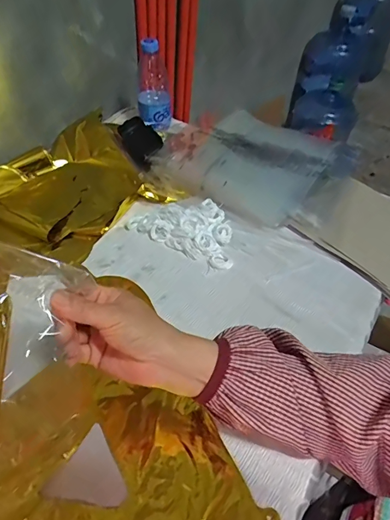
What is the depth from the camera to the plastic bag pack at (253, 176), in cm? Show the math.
Edges: (151, 169), (357, 154)
Actual span parallel to the image plane ≈ 35.5 cm
Span in the image = √((357 - 151)² + (169 - 154)²) = 207 px
Focal length ≈ 390 px
Distance from the camera = focal length × actual span / span in the image = 390 × 35.5 / 207 = 66.9 cm
